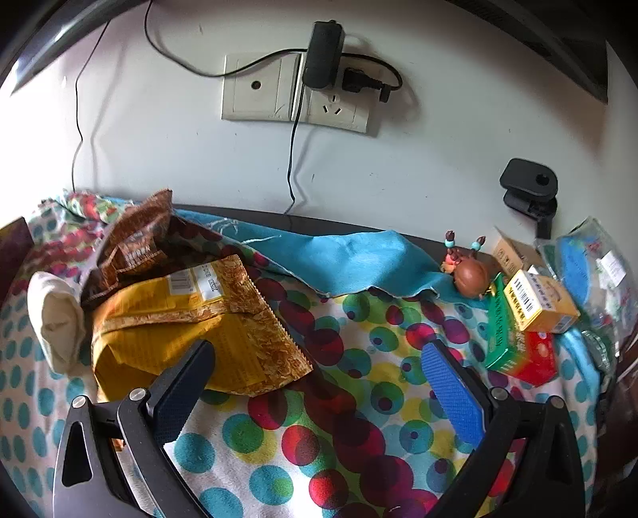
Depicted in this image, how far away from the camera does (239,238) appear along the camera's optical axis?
210mm

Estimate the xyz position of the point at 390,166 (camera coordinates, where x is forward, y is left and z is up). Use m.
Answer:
(0.261, -0.085, 0.124)

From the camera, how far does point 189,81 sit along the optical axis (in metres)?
0.196

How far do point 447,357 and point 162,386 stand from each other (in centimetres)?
11.1

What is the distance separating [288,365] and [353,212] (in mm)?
227

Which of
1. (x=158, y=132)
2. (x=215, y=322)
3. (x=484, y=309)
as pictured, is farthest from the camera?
(x=158, y=132)

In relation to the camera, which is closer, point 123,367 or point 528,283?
point 123,367

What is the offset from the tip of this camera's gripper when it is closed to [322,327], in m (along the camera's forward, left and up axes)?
(0.045, -0.002, -0.004)

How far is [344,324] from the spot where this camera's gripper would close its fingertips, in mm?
51

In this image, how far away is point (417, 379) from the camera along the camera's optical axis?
15.1 centimetres

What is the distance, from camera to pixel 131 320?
0.346ft

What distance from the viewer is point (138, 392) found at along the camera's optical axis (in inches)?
2.40

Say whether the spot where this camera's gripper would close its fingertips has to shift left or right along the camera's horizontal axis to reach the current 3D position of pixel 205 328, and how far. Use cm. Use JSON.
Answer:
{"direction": "left", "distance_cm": 6.2}

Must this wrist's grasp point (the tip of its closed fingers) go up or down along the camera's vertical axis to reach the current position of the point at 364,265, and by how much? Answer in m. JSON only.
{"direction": "up", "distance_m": 0.042}

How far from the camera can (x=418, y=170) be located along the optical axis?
26.0cm

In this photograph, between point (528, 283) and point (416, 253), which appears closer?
point (528, 283)

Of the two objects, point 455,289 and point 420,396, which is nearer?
point 420,396

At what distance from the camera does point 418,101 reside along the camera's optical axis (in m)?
0.207

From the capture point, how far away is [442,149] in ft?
0.782

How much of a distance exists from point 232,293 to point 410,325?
5.47 inches

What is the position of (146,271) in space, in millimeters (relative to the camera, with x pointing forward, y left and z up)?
(147, 124, 0)

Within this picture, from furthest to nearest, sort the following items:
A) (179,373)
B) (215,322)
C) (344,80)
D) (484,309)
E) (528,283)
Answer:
(484,309) → (344,80) → (528,283) → (215,322) → (179,373)

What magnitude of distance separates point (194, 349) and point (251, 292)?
0.064m

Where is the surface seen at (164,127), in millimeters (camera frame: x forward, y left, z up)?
(231, 198, 187)

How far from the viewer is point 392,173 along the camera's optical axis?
267mm

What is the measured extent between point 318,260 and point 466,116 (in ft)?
0.805
